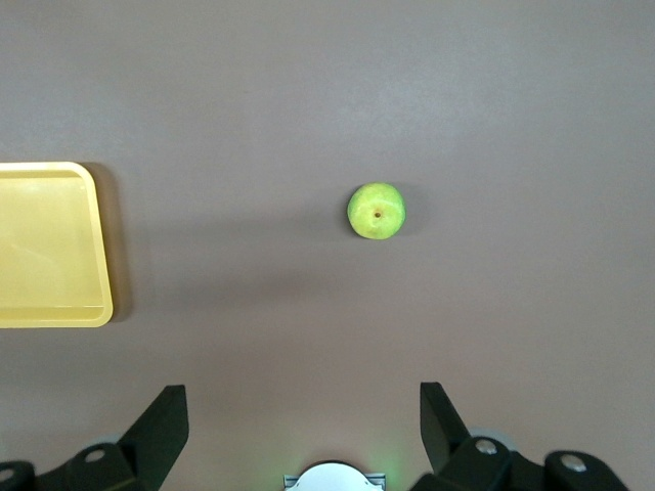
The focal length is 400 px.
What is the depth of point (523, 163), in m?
0.585
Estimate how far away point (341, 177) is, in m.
0.600
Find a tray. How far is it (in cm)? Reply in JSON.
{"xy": [53, 263], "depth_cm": 64.5}
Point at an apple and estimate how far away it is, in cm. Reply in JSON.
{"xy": [376, 207], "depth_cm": 54.3}
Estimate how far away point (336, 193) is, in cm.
60.6
